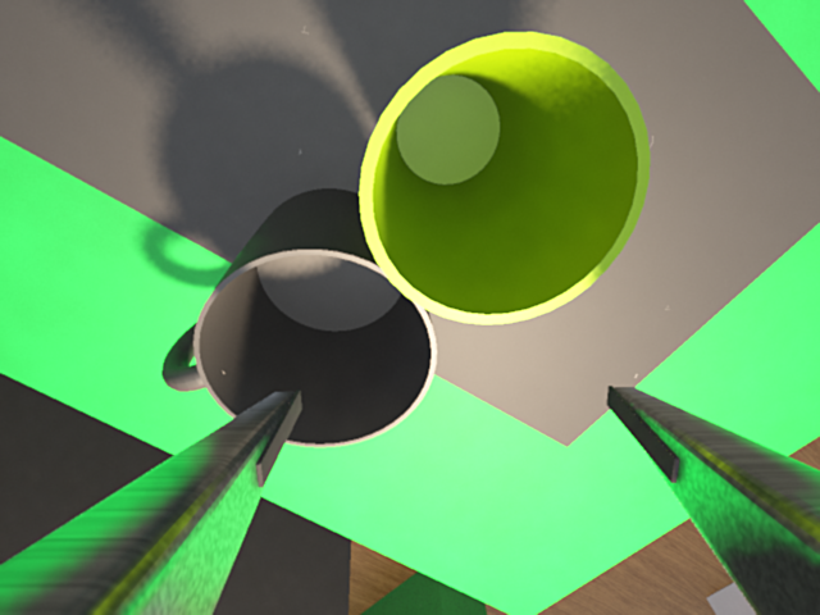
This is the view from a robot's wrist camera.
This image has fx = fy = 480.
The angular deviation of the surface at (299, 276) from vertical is 90°.
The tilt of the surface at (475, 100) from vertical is 90°.
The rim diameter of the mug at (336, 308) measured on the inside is 7.9 cm.
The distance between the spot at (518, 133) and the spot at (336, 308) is 12.0 cm.
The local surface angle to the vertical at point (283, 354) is 3°.
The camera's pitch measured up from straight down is 29°.
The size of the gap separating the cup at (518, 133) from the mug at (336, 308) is 0.7 cm.
